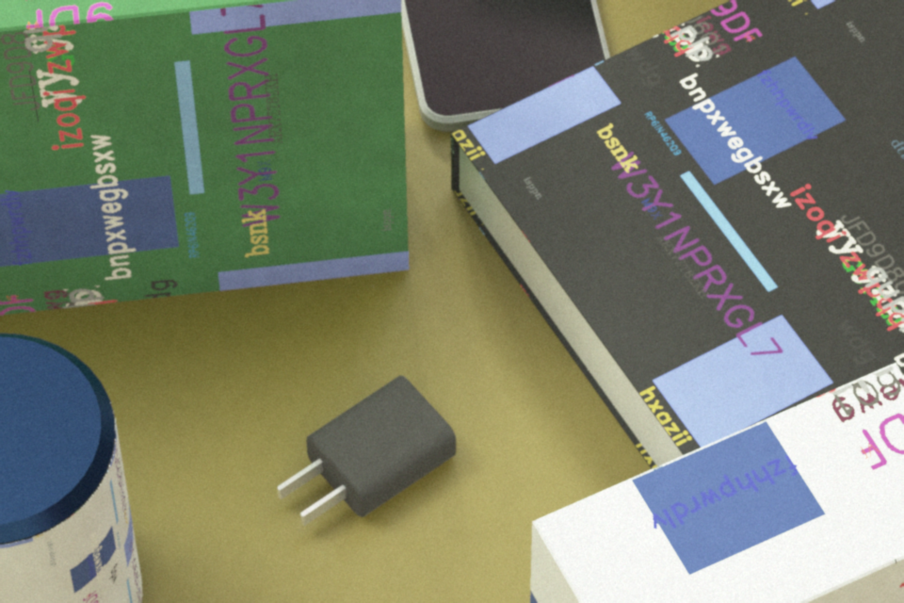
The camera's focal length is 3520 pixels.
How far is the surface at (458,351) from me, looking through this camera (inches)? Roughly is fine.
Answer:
47 inches
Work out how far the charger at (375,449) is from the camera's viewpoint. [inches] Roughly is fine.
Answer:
46 inches
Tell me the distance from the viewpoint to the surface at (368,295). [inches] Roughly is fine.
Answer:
48 inches
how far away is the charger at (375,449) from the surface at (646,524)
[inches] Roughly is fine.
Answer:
5 inches
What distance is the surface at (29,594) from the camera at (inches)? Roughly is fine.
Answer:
42 inches
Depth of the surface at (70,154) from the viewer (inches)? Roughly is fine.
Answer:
45 inches
